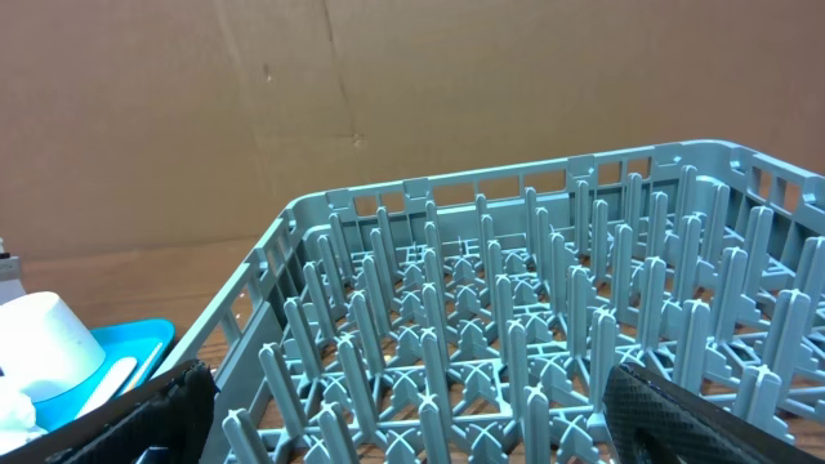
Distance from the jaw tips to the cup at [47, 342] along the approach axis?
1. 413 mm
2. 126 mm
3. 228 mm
3

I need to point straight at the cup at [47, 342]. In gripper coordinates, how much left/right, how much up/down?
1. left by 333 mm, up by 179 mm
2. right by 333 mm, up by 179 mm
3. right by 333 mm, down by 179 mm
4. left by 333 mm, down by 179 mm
4

